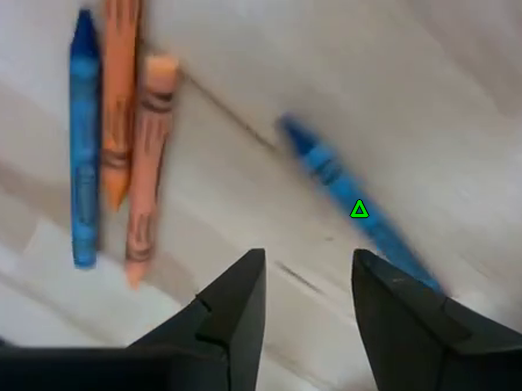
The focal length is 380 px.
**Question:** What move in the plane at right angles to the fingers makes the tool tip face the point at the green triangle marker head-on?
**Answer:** Right: 0.6 inches and up: 0.5 inches

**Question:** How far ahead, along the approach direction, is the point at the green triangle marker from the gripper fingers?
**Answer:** 0.6 inches

